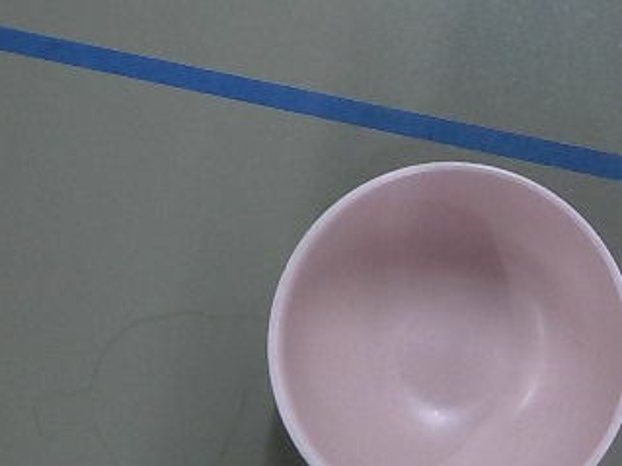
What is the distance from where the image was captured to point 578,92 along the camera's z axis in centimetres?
35.4

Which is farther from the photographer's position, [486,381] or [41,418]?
[41,418]

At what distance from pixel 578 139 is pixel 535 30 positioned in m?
0.049

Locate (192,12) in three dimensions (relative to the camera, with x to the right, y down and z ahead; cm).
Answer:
(-4.9, -9.2, 38.4)

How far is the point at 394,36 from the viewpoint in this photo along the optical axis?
36.9 cm

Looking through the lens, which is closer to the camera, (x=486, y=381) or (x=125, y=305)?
(x=486, y=381)

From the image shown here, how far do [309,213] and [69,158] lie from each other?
0.102 metres

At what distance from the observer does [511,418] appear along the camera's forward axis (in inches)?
13.15

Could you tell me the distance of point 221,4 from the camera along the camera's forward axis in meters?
0.382

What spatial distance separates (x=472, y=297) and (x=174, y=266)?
12.1 centimetres

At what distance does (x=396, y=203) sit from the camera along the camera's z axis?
1.057ft

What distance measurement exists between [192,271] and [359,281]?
0.070m

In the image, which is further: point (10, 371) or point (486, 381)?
point (10, 371)

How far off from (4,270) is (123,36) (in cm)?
10.8

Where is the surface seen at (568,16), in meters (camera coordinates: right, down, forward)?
(0.105, -0.089, 0.358)

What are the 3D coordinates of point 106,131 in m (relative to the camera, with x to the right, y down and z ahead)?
(-0.084, -0.042, 0.384)

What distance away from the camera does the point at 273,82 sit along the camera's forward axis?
1.231ft

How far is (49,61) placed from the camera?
39.1 centimetres

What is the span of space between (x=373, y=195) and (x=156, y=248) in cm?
10.6

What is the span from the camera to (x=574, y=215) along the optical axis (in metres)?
0.294

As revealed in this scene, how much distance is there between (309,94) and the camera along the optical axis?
1.220 feet
